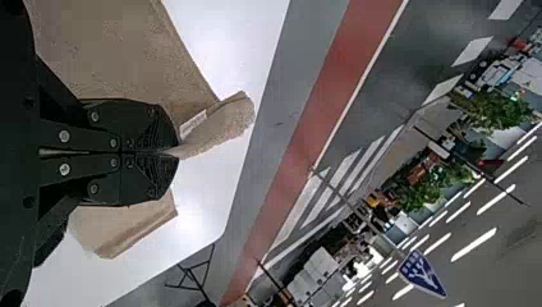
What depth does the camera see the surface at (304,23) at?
Roughly 187.4 centimetres.
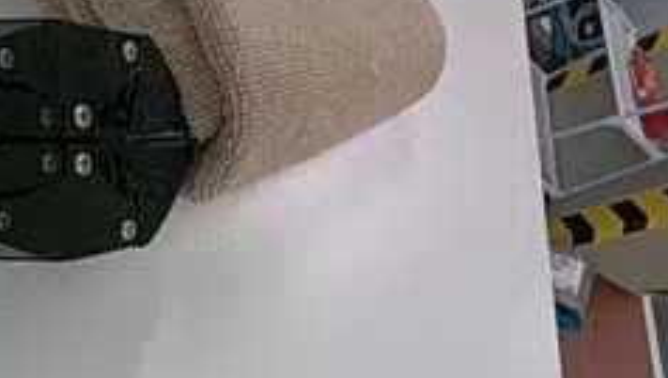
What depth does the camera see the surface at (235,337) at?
Roughly 24.0 centimetres.
